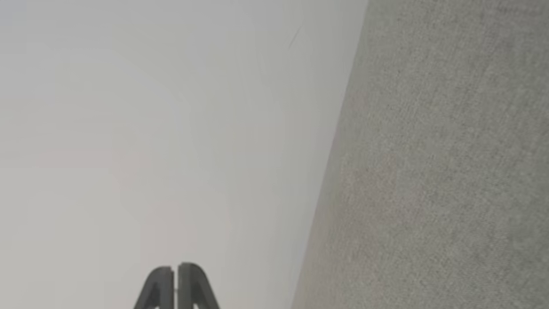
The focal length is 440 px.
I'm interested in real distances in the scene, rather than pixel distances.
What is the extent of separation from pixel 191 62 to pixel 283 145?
169 mm

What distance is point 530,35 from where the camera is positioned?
0.678 feet

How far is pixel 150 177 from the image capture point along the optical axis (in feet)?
1.967

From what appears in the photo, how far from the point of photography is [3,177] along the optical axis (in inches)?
21.30

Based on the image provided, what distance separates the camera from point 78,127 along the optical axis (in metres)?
0.547

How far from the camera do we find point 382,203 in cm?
31.1

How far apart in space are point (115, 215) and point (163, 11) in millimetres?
286

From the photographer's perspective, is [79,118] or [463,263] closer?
[463,263]

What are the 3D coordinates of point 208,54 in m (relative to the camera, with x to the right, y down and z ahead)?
(-0.082, -0.124, 0.556)

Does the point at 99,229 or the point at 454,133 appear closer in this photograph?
the point at 454,133

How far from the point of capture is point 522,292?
0.194 meters

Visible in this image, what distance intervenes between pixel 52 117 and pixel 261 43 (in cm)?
28.1

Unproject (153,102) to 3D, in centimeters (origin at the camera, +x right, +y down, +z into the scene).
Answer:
(-15.5, -6.9, 56.2)

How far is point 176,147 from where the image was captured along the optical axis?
592 millimetres

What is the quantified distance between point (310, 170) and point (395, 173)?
35.0 centimetres

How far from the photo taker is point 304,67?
0.590 metres

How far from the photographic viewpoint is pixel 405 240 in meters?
0.277

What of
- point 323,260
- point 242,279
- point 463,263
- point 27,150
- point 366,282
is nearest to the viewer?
point 463,263

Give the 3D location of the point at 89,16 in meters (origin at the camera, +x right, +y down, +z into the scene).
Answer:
(-0.216, -0.166, 0.504)

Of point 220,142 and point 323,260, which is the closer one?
point 323,260

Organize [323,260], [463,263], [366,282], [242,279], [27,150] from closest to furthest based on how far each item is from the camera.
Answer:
1. [463,263]
2. [366,282]
3. [323,260]
4. [27,150]
5. [242,279]

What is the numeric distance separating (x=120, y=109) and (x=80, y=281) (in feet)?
0.949

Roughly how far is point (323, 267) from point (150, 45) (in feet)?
1.083
